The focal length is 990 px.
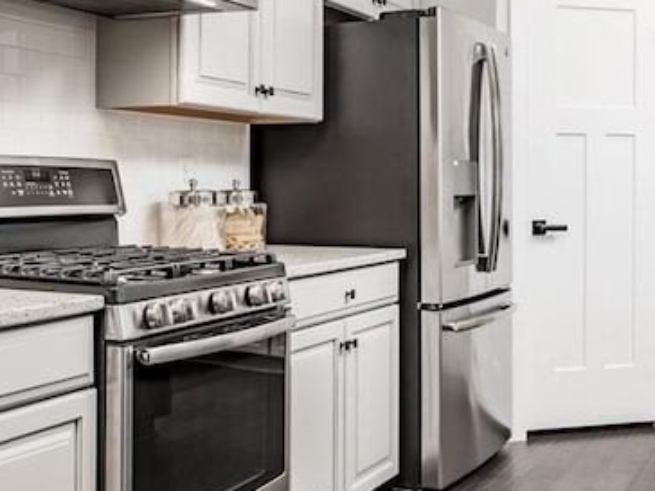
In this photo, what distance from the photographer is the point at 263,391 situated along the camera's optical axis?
2621 mm

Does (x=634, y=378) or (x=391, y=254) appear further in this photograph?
(x=634, y=378)

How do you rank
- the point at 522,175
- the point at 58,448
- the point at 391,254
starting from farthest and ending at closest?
the point at 522,175 → the point at 391,254 → the point at 58,448

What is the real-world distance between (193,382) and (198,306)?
0.18 metres

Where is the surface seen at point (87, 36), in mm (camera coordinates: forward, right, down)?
(3005, -739, -642)

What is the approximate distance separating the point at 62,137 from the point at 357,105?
1205mm

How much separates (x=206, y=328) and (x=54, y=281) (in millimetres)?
384

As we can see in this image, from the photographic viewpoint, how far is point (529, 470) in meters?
3.99

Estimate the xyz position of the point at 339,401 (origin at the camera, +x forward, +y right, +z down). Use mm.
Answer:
(3202, 36, 497)

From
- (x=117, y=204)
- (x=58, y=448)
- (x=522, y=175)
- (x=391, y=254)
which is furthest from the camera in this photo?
(x=522, y=175)

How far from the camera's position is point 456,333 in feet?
12.1

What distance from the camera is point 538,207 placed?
452cm

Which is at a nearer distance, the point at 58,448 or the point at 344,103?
the point at 58,448

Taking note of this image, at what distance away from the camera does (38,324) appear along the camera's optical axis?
1935mm

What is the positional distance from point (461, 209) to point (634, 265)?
1279mm

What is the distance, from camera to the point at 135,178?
3.23 metres

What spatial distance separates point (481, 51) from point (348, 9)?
1.79 ft

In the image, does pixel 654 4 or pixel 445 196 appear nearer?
pixel 445 196

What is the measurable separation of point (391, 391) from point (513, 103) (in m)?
1.57

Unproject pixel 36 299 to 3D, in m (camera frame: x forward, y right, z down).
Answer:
(2.00, -0.59, 0.11)

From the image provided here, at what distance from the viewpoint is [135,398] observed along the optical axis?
2.12 meters

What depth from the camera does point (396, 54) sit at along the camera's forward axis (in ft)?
11.8

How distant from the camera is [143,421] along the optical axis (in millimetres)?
2153
